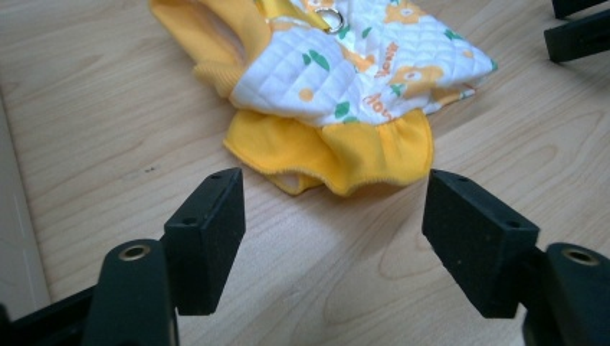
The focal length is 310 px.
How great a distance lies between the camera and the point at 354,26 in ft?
0.676

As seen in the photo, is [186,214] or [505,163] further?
[505,163]

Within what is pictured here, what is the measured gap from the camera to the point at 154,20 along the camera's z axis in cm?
23.9

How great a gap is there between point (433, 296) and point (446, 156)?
7.4cm

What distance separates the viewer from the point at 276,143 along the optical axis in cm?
15.3

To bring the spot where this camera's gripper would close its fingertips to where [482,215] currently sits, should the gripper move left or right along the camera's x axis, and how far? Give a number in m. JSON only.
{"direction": "right", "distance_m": 0.032}

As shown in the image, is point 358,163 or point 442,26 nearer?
point 358,163

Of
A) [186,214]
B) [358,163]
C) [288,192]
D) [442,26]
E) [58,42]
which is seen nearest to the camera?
[186,214]

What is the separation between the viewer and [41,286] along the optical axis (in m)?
0.120

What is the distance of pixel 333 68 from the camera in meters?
0.153

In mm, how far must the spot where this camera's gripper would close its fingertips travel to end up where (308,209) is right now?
35

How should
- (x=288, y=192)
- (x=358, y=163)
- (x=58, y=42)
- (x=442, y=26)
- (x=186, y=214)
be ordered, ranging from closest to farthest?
(x=186, y=214) < (x=358, y=163) < (x=288, y=192) < (x=442, y=26) < (x=58, y=42)

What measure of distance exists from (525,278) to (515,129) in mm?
141

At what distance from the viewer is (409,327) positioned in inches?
4.69

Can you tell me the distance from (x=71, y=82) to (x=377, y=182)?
0.656ft

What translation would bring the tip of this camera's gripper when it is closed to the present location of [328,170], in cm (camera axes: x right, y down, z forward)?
(0.1, -0.9, 2.7)

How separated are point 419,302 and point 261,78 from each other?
0.378ft

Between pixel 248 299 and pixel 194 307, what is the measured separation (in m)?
0.056

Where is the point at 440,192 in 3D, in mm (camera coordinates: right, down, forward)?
(39, 5, 90)

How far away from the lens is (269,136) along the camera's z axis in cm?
15.3

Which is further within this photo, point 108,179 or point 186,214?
point 108,179

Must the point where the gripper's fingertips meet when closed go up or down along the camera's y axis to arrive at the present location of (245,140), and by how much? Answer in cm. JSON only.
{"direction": "up", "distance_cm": 2.4}

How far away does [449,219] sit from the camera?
0.085m

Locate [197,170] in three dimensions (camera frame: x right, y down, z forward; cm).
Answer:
(-5.5, -0.1, 15.9)

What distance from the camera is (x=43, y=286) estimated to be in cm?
12.3

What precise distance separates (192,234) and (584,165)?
0.197 m

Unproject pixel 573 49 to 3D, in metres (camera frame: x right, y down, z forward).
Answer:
(0.169, -0.078, 0.195)
